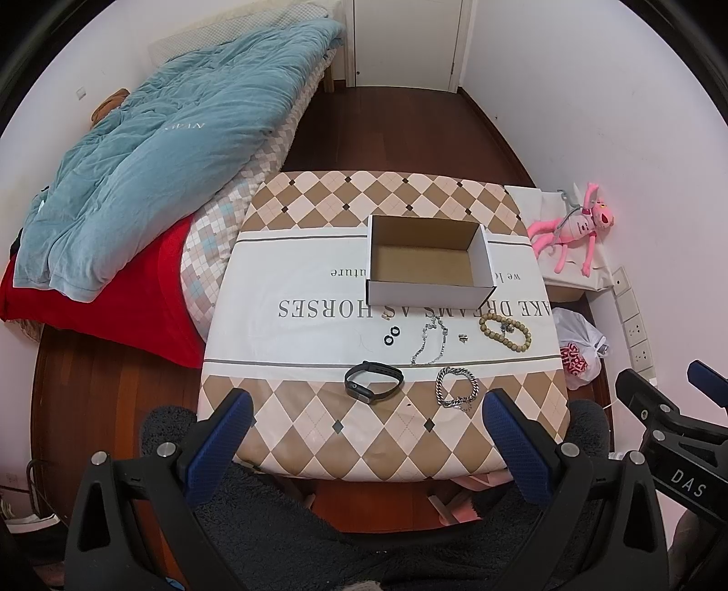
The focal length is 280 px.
| the black wristband located at (x=374, y=388) to the point at (x=150, y=341) straight line | 22.4 inches |
| the point at (x=199, y=298) distance from the empty open cardboard box located at (x=428, y=264) | 15.7 inches |
| range the checkered tablecloth located at (x=319, y=437) to the blue quilt located at (x=150, y=164) | 21.6 inches |
| the checkered tablecloth located at (x=319, y=437) range from camera | 13.2 inches |
